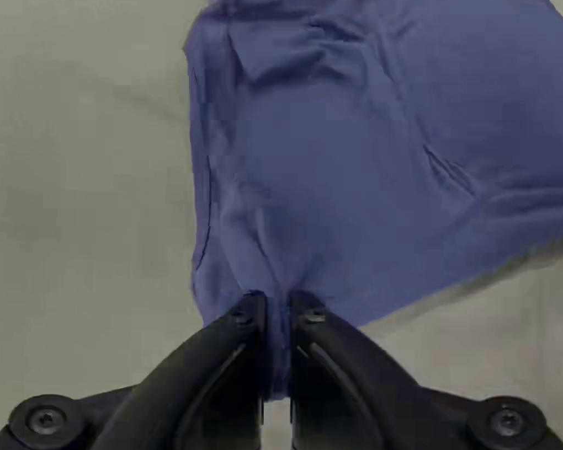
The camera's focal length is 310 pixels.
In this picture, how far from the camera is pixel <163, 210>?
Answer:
231 mm
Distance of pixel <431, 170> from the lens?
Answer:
215 mm
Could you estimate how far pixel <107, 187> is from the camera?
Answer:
232 mm
